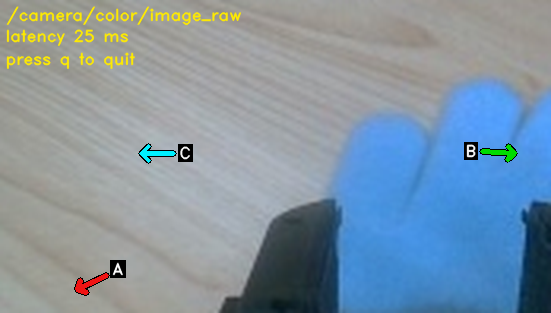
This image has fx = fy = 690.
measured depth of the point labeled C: 7.6 in.
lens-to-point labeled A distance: 6.7 in.
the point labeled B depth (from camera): 6.7 in.
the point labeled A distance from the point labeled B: 4.5 in.
